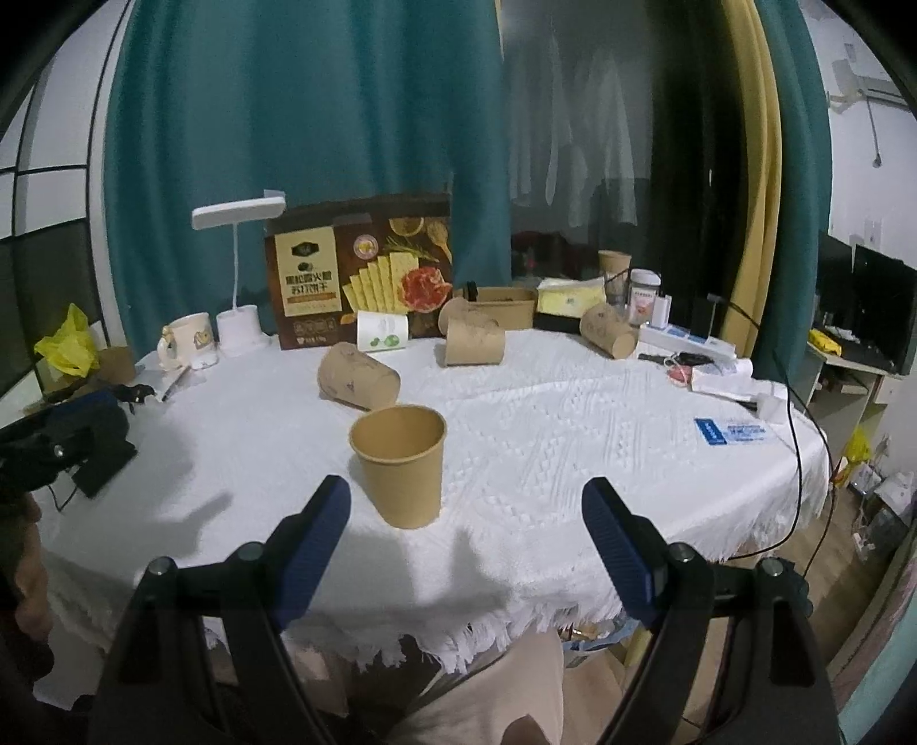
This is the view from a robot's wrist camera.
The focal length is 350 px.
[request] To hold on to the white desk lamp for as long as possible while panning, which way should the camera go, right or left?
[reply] left
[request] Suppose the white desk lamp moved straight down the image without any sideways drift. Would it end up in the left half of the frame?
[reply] yes
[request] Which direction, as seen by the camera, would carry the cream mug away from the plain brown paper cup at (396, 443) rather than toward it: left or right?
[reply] left
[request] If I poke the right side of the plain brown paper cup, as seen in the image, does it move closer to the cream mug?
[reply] yes
